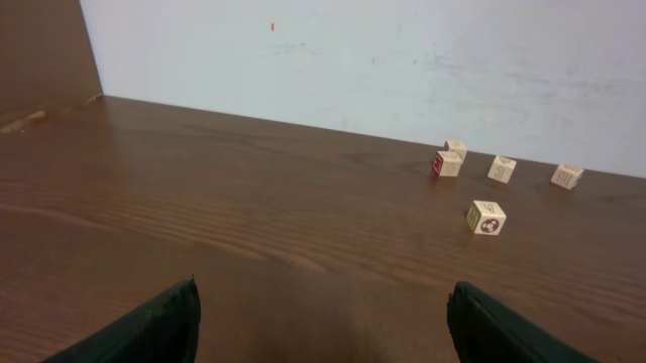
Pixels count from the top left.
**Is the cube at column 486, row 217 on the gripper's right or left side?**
right

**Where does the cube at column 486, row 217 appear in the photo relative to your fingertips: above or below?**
above

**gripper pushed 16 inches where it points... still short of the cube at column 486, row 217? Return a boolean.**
false

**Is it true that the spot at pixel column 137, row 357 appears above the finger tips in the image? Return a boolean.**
false

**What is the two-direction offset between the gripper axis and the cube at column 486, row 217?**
right: 7.4 inches / down: 5.2 inches

